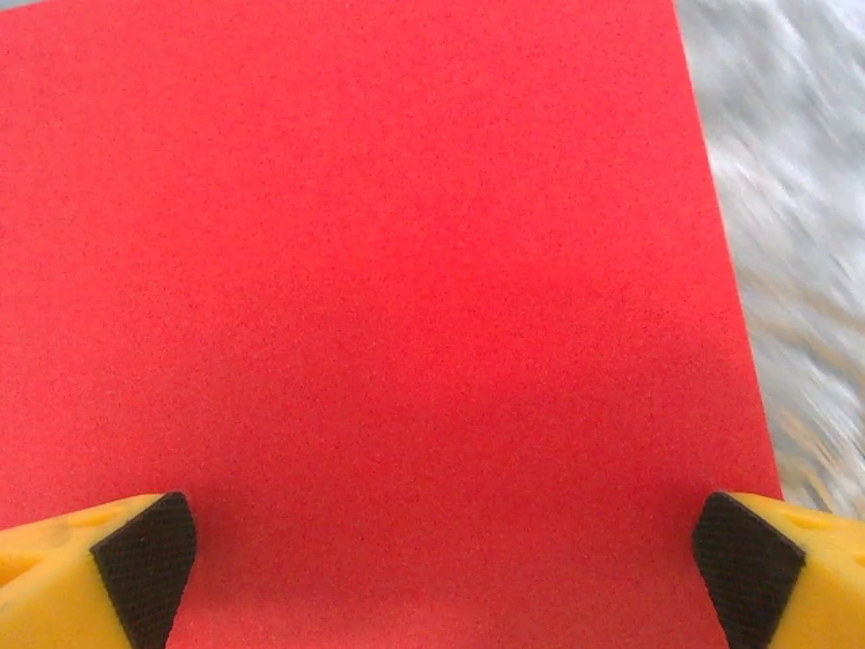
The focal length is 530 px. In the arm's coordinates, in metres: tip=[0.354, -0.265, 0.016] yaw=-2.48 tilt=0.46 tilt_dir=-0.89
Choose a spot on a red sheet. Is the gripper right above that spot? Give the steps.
Red sheet: pixel (368, 276)
Going straight down, the gripper lands at: (446, 522)
Gap right in the image ≈ -0.013 m
Gap up in the image ≈ 0.043 m
Image right, in the arm's axes = (cos(yaw), sin(yaw)) = (cos(-2.48), sin(-2.48)) = (-0.789, -0.614)
Image up, in the arm's axes = (-sin(yaw), cos(yaw)) = (0.614, -0.789)
Move = gap right × image right + gap up × image up = -0.013 × (-0.789, -0.614) + 0.043 × (0.614, -0.789) = (0.037, -0.026) m
Target = tip + move = (0.354, -0.265) + (0.037, -0.026) = (0.391, -0.291) m
Length of the move = √(0.037² + (-0.026)²) = 0.045 m
Lined up (within 0.02 m)? 0.045 ≥ 0.02, so no
